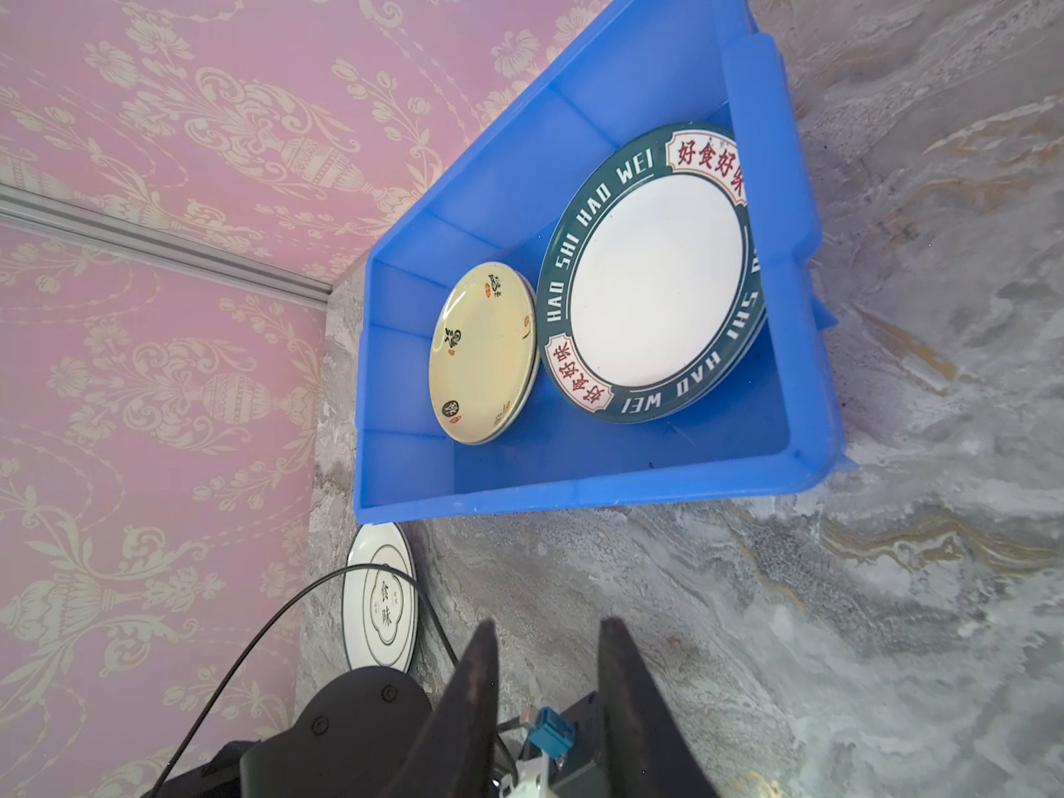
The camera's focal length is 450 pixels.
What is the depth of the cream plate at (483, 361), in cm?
38.4
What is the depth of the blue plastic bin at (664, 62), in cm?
23.5
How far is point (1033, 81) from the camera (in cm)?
19.1
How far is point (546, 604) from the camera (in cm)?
34.3
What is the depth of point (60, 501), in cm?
59.1
